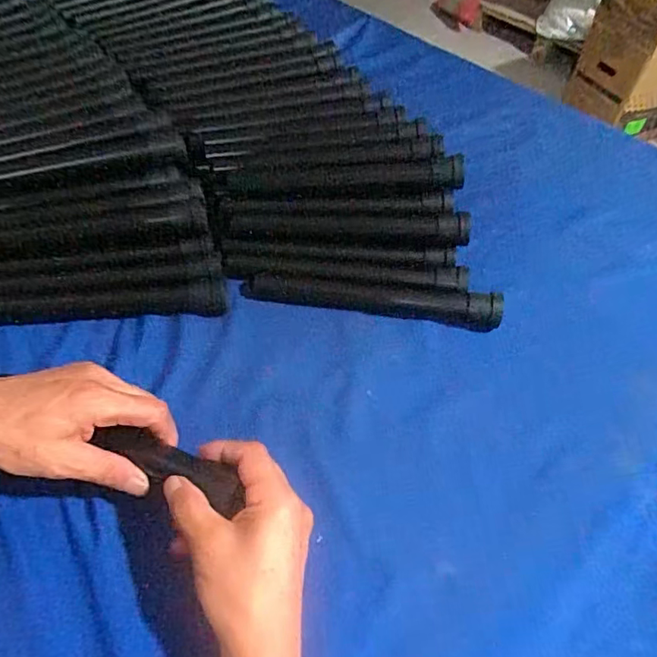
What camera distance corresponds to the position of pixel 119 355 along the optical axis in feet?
1.629

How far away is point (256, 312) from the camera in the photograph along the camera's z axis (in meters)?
0.524

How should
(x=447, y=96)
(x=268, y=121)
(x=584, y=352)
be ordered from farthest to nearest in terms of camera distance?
(x=447, y=96), (x=268, y=121), (x=584, y=352)

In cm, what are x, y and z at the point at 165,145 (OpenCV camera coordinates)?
(-16.8, -18.9, 56.7)

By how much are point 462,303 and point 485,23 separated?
2.313m

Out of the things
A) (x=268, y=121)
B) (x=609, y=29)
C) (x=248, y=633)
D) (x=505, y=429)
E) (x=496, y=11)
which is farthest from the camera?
(x=496, y=11)

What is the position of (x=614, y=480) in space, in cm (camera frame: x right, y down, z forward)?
(23.3, 12.4, 40.2)

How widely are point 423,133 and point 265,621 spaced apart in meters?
0.482

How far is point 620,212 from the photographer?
613 millimetres

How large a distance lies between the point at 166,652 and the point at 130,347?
0.854 feet

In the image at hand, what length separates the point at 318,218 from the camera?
56.0 centimetres

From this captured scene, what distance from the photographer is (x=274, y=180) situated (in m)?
0.572

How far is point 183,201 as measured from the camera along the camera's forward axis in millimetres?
560

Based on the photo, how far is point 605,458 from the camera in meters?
0.416

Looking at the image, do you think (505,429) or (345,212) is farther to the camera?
(345,212)

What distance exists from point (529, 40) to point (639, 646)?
8.354 ft

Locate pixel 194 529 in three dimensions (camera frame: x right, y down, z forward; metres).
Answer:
(-0.081, 0.123, 0.318)

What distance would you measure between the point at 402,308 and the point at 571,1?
7.233ft

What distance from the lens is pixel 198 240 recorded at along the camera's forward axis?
0.545 metres

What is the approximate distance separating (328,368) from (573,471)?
22.8 centimetres

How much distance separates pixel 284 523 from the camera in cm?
31.2

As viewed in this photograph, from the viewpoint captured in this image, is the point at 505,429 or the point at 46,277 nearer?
the point at 505,429

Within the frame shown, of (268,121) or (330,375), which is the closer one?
(330,375)
